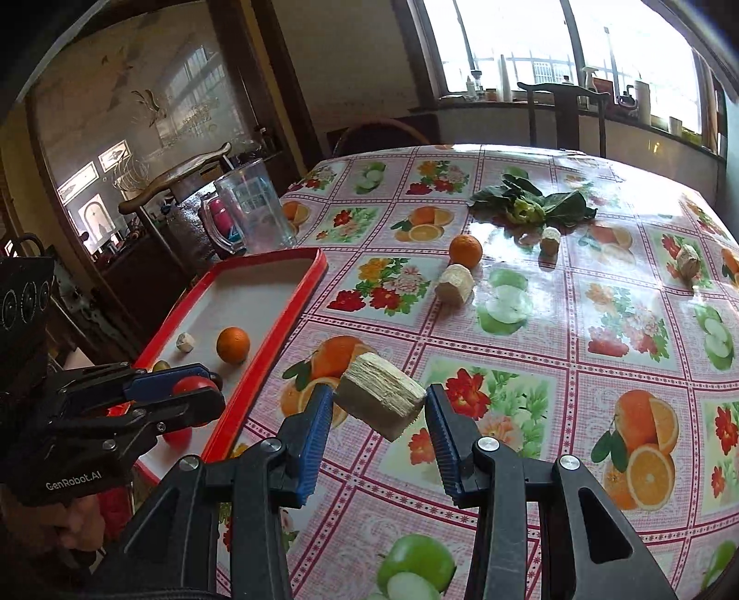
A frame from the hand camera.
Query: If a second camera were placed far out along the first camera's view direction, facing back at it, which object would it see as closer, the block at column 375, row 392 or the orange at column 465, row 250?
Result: the orange
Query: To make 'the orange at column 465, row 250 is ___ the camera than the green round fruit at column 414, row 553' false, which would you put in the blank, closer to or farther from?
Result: closer to
